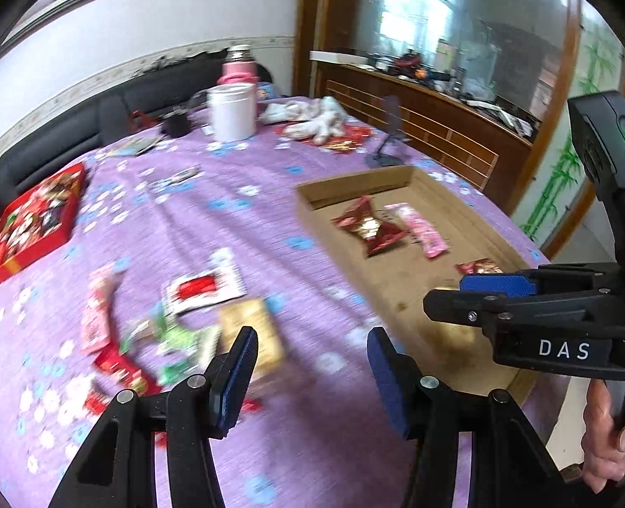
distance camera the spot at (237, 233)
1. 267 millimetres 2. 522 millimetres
1
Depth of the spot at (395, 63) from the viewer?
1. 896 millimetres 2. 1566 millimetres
1
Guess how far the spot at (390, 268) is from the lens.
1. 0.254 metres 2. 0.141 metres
1
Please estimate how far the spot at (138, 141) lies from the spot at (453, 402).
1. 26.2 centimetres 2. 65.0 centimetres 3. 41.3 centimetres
2
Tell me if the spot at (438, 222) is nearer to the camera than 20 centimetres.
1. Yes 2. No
2
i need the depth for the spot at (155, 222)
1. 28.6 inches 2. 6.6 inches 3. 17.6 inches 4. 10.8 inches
4
